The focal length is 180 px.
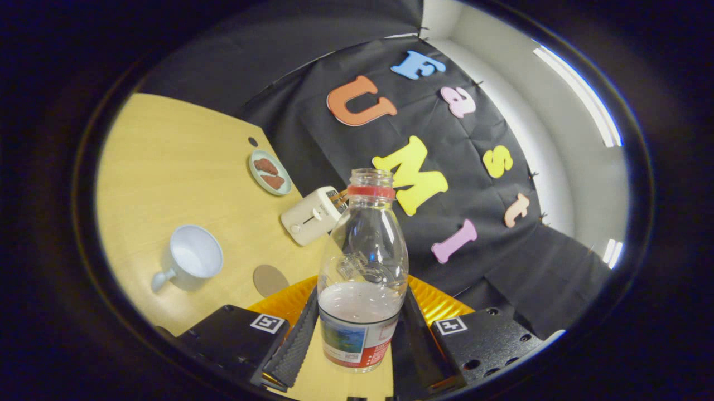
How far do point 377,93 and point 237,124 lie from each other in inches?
27.01

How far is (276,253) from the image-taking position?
0.369 meters

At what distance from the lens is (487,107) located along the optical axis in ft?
2.637

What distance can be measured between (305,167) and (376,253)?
0.778 m

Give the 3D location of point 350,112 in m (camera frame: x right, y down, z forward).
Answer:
(-0.058, -0.526, 0.768)

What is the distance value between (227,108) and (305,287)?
42.90 inches

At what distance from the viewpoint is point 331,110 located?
75.9cm

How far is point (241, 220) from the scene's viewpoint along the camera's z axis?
1.067ft

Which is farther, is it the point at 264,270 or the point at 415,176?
the point at 415,176

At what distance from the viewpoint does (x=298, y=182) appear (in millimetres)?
798

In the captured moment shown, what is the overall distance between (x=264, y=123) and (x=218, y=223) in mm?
758

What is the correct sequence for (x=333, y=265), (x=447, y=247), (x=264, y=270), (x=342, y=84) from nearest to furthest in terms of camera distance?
(x=333, y=265) → (x=264, y=270) → (x=342, y=84) → (x=447, y=247)

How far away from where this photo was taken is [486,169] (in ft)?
2.842

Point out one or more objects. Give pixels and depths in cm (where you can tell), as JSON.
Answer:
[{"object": "red neck ring", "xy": [371, 192]}, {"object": "small green plate", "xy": [270, 173], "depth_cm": 54.8}, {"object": "flat round brown coaster", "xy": [270, 279], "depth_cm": 29.6}, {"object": "cream toaster", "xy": [312, 216], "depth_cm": 45.2}, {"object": "handle", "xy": [160, 280]}]

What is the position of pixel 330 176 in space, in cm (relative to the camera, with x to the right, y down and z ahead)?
(-14.2, -16.1, 80.3)

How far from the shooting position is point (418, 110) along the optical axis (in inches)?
31.10

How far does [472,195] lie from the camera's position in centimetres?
88.0

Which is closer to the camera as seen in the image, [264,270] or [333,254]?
[333,254]
